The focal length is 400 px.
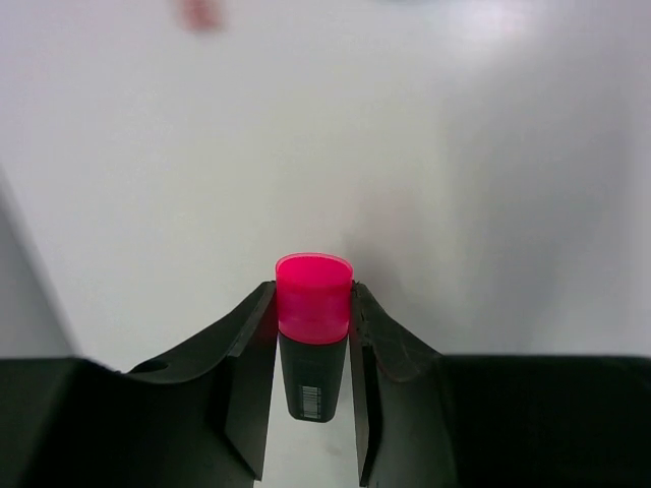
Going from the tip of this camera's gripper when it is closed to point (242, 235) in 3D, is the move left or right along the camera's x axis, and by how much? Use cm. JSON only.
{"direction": "left", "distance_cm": 3.8}

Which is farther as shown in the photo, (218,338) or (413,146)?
(413,146)

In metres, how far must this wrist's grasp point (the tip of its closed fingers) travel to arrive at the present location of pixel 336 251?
0.043

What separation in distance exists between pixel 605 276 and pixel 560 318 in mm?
24

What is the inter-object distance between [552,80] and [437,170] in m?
0.048

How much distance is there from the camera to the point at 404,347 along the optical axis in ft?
0.278

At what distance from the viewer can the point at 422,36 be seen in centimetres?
14.1

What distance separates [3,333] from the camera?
337mm

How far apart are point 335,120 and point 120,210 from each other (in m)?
0.148

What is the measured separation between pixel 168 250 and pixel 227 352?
16.7cm

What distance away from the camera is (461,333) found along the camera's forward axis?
0.180m

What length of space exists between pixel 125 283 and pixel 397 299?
0.592 feet

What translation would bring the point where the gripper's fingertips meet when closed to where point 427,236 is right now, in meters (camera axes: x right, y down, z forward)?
(0.048, -0.022, 0.020)

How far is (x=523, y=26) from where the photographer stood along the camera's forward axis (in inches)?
5.07

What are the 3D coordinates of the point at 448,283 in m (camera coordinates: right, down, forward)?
(0.052, 0.017, 0.173)

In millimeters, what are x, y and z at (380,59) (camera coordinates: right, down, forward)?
(19, -69, 149)

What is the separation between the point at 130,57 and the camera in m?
0.190

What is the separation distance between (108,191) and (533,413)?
0.829 ft

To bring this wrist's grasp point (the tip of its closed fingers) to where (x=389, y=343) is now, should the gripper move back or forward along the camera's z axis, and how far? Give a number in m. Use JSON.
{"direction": "back", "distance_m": 0.063}

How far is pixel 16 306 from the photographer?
337mm

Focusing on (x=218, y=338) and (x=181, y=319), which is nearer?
(x=218, y=338)

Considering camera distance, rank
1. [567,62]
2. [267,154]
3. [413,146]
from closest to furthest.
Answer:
[567,62], [413,146], [267,154]

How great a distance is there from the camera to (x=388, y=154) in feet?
0.530

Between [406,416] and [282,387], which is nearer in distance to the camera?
[406,416]

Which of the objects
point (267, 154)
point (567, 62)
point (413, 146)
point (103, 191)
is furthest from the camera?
point (103, 191)

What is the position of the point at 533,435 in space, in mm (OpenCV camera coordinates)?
(16, 15, 30)

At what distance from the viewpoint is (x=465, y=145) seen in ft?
0.491
